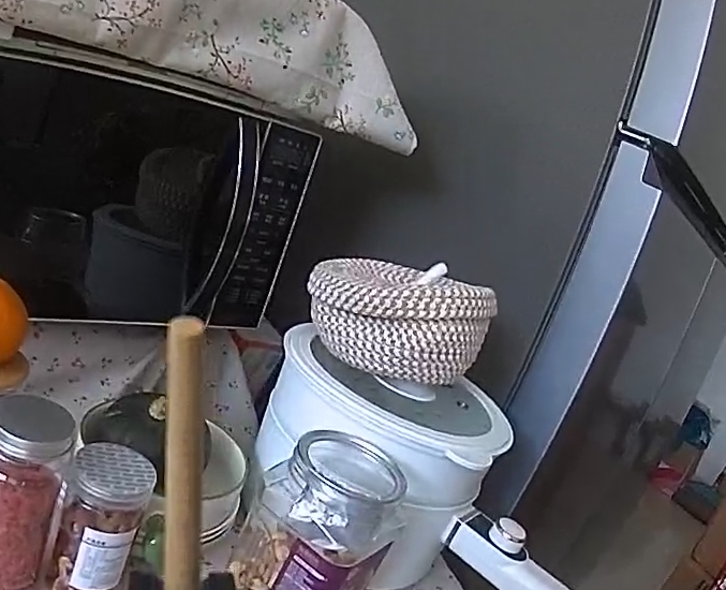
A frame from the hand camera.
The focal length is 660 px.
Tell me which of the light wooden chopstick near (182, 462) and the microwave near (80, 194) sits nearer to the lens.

That would be the light wooden chopstick.

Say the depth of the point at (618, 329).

0.719 m from the camera.

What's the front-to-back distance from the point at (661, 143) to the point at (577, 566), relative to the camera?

0.574 m, approximately.

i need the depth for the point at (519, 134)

Depth: 0.771 m.

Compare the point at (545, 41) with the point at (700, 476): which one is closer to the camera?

That's the point at (545, 41).

